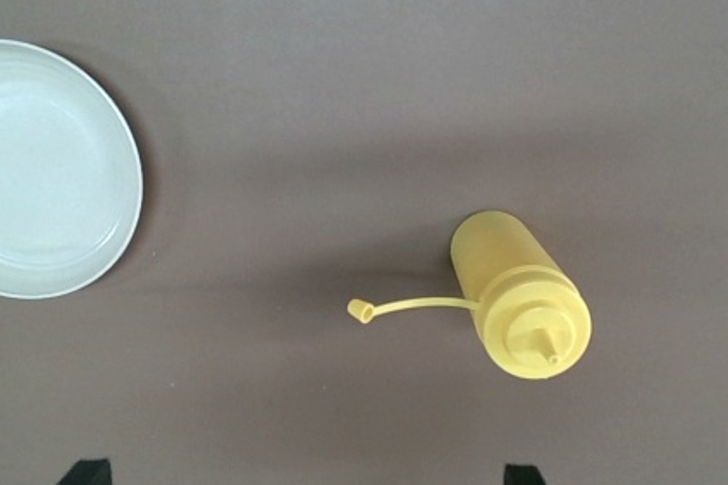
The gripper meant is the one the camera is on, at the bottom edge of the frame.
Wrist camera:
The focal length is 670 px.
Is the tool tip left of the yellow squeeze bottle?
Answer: yes
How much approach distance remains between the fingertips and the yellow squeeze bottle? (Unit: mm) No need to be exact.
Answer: 181 mm.
